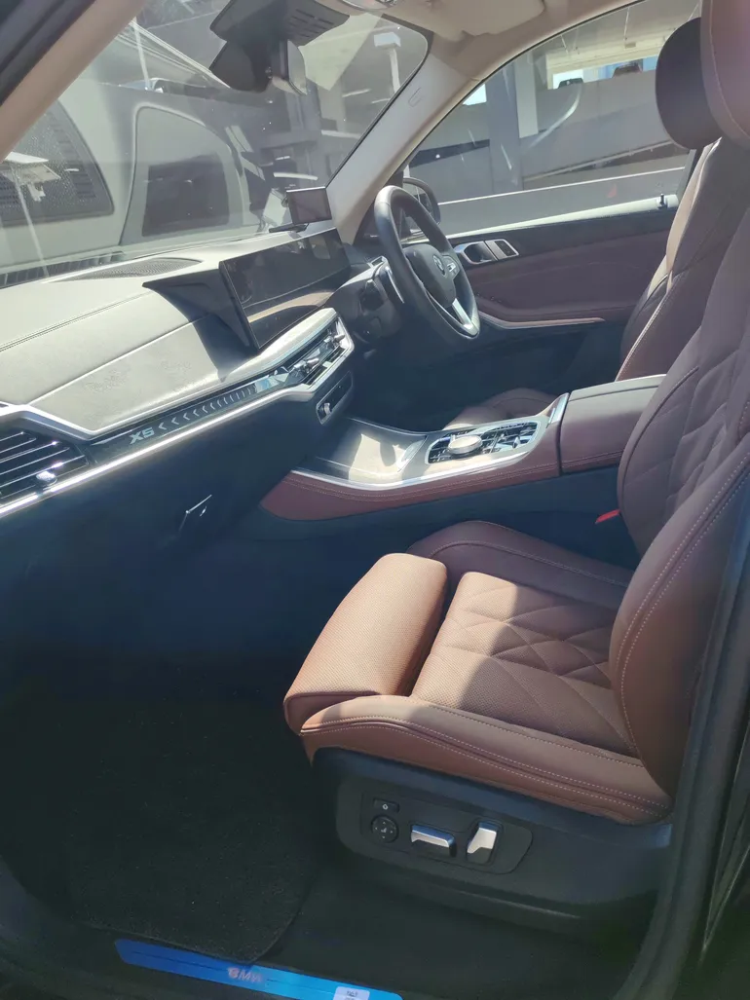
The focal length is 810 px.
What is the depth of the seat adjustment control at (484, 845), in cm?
94.7
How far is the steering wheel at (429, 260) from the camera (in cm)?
176.7
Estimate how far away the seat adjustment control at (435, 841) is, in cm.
96.5
